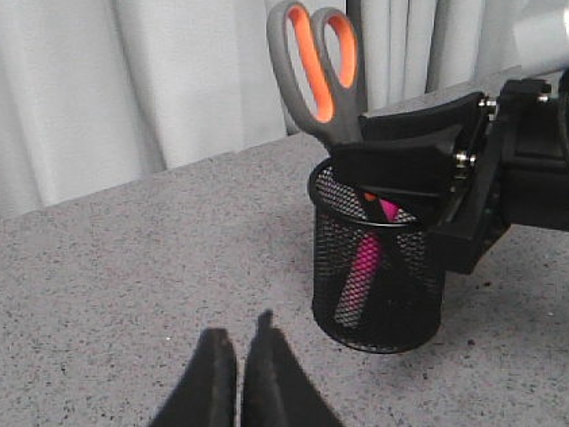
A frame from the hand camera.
(1) Tell me the distance from the viewpoint to point <352, 204>. In cm, please.
Solution: 38.6 centimetres, roughly.
(2) what depth is point <562, 62> at
In cm, please.
Solution: 26.4 centimetres or so.
(3) Work out how far point <287, 262> is from the camera's viewpoint. In cm, please.
Solution: Somewhere near 48.6 centimetres.
